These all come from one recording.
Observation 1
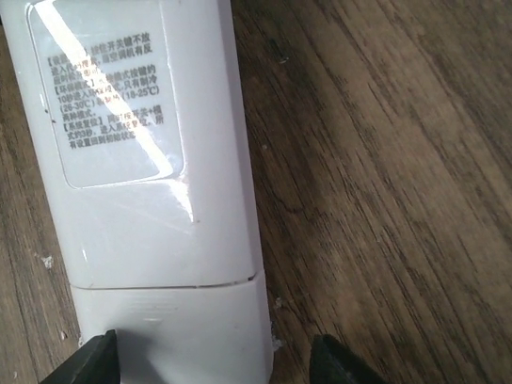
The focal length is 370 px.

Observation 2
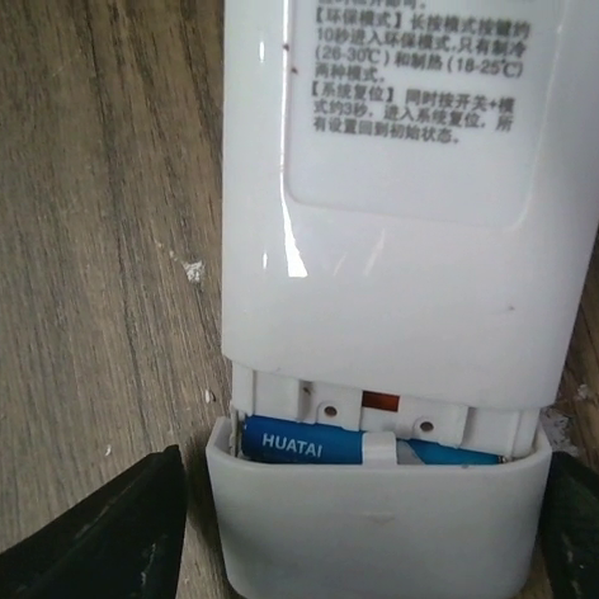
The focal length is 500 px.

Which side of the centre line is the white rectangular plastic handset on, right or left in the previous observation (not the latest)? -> left
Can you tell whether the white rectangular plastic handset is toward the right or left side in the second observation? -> right
